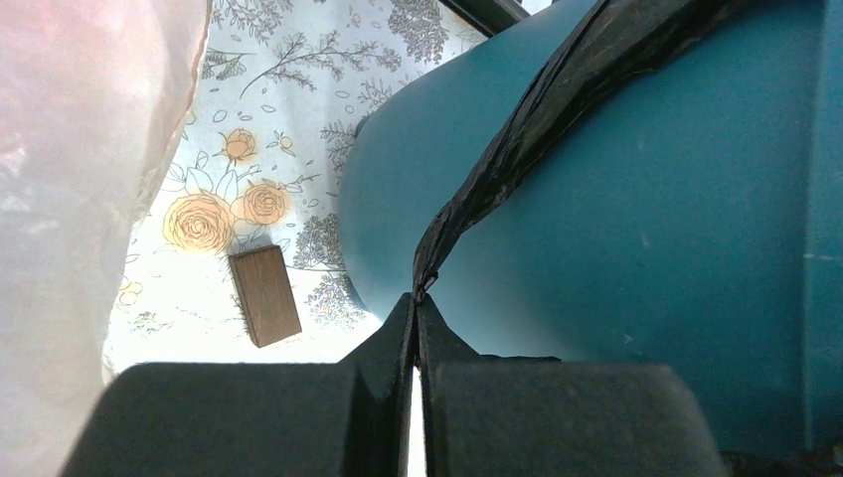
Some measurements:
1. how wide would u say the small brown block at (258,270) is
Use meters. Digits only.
0.031
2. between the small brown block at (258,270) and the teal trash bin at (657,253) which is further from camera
small brown block
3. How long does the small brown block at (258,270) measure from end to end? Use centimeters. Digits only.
5.9
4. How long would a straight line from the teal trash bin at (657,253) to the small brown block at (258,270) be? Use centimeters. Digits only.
23.0
